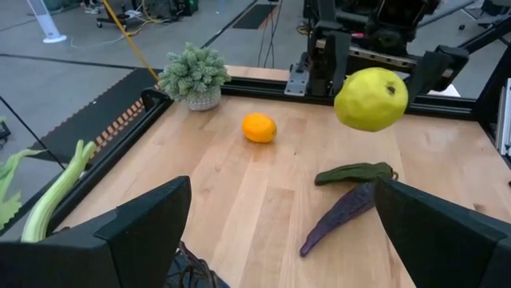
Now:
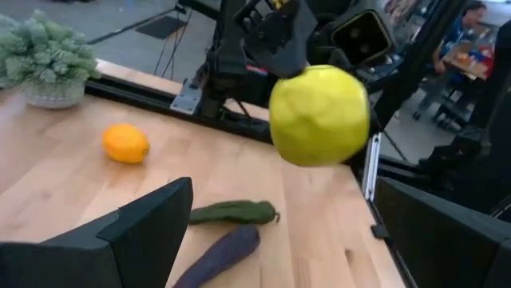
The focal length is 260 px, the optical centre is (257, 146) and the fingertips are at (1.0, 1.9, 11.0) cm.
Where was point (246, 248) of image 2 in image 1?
[369, 201]
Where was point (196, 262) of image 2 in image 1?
[328, 211]
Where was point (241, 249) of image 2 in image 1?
[365, 202]
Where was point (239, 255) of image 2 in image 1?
[364, 207]
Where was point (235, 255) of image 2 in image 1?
[360, 207]
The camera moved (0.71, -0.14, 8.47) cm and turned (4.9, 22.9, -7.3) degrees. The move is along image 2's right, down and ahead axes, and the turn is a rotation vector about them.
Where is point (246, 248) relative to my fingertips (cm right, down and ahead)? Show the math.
Match in image 1: (369, 201)
Lens distortion: small
Without the rotation = (369, 201) rotated by (-4.9, -22.9, 7.3) degrees = (252, 226)
Disparity in y = 226 − 248 = -22 px
Pixels from centre = 226 − 146 = 80 px
Depth = (focal length × move down − pixels from centre × move ahead) / disparity = (260 × (-0.14) − 80 × 8.47) / (-22) = (-36.4 − 677.6) / (-22) = -714 / (-22) = 32.5 cm
Right of the camera = (x − centre x) × depth / focal length = (246 − 257) × 32.5 / 260 = -1.4 cm
Down from the camera = (y − centre y) × depth / focal length = (248 − 146) × 32.5 / 260 = 12.8 cm
Offset = (right, down, depth) − fingertips = (-1.4, 12.8, 32.5) − (1.0, 1.9, 11.0) = (-2.4, 10.9, 21.5) cm
Would the fingertips close on that exact spot? no
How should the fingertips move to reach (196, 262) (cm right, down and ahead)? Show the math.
Match in image 1: (328, 211)
Lens distortion: small
Without the rotation = (328, 211) rotated by (-4.9, -22.9, 7.3) degrees = (213, 236)
Disparity in y = 236 − 262 = -26 px
Pixels from centre = 236 − 146 = 90 px
Depth = (focal length × move down − pixels from centre × move ahead) / disparity = (260 × (-0.14) − 90 × 8.47) / (-26) = (-36.4 − 762.3) / (-26) = -798.7 / (-26) = 30.7 cm
Right of the camera = (x − centre x) × depth / focal length = (196 − 257) × 30.7 / 260 = -7.2 cm
Down from the camera = (y − centre y) × depth / focal length = (262 − 146) × 30.7 / 260 = 13.7 cm
Offset = (right, down, depth) − fingertips = (-7.2, 13.7, 30.7) − (1.0, 1.9, 11.0) = (-8.2, 11.8, 19.7) cm
Would the fingertips close on that exact spot? no
